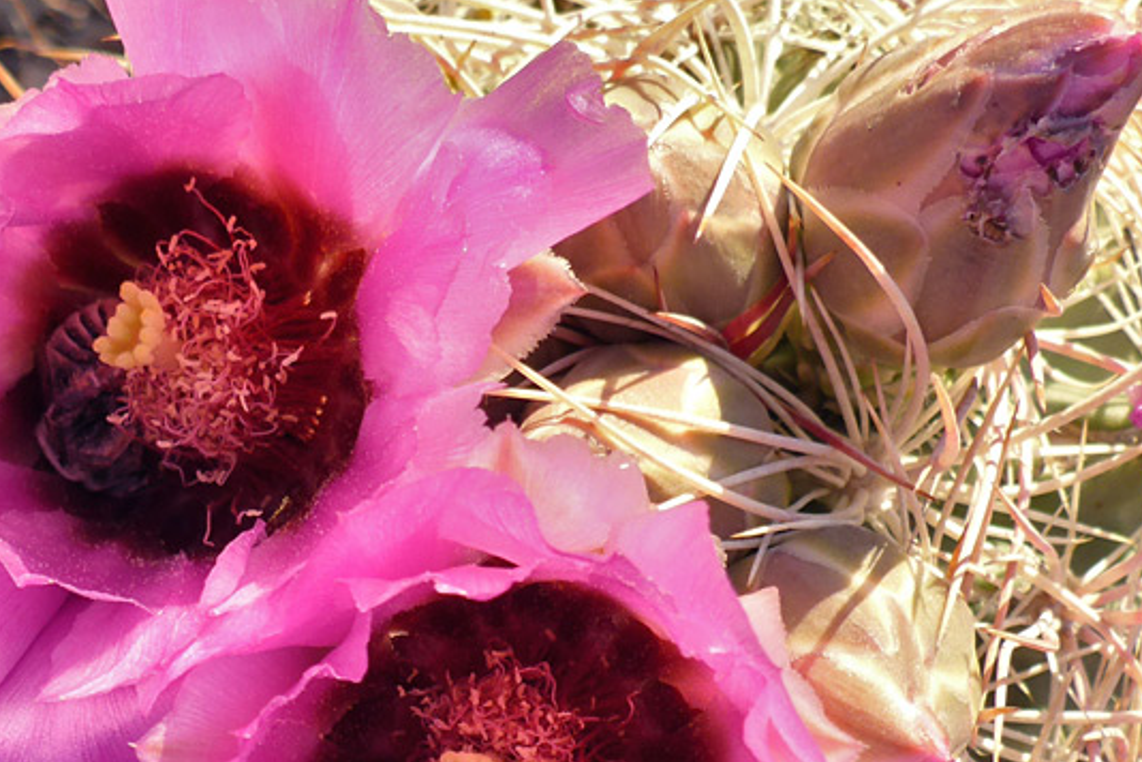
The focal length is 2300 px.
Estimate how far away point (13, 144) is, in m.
0.17
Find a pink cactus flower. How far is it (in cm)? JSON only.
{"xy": [129, 373], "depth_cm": 19.0}
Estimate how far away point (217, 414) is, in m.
0.19
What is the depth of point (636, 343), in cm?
19.5
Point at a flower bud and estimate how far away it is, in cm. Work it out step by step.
Location: (969, 178)
Endpoints: (841, 324), (1110, 20)
Size in the image = √((1110 - 841)² + (324 - 20)²) = 406 px
True size ≈ 3.2 cm
Distance = focal length × true size / size in the image = 2300 × 3.2 / 406 = 18.1 cm
